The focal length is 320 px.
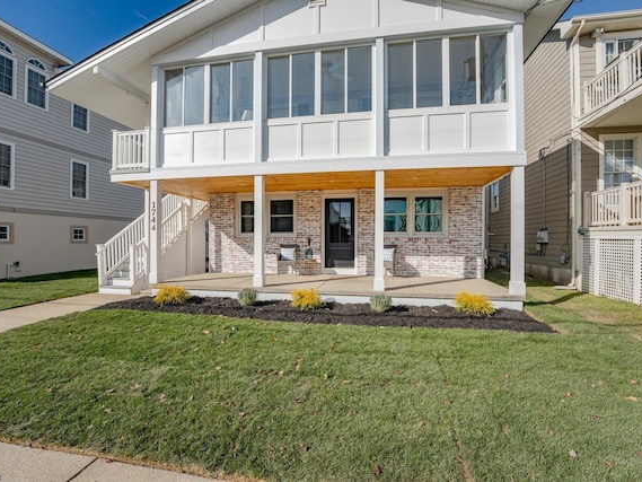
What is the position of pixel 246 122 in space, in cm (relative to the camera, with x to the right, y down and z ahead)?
(-173, -276, 742)

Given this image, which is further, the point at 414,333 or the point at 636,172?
the point at 636,172

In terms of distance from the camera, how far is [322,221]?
9.49m

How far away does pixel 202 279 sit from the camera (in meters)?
8.51

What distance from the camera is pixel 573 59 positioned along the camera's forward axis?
9.22 m

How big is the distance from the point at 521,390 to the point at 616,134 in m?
9.54

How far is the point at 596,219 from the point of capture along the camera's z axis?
27.7ft

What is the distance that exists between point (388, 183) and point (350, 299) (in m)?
3.53

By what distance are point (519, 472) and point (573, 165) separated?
9.84 meters

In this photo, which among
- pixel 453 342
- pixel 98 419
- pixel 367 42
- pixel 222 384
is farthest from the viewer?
pixel 367 42

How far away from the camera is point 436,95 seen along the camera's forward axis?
22.0ft

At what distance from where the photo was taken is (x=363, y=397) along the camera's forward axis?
3.25 metres

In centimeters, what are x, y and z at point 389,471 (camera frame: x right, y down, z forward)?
(51, 168, 229)

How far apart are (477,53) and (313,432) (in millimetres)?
7545

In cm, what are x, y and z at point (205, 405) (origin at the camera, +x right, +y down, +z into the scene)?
(-114, 164, 317)

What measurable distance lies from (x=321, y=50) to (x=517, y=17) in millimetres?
4087

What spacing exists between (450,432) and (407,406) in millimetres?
472

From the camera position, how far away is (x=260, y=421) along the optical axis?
2893 millimetres

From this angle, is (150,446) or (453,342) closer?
(150,446)

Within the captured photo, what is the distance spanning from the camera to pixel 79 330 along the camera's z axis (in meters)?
5.40

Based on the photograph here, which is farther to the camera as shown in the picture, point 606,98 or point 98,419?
point 606,98

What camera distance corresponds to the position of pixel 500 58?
665 cm

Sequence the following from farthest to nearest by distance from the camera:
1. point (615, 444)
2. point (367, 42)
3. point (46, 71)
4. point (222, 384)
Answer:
point (46, 71), point (367, 42), point (222, 384), point (615, 444)
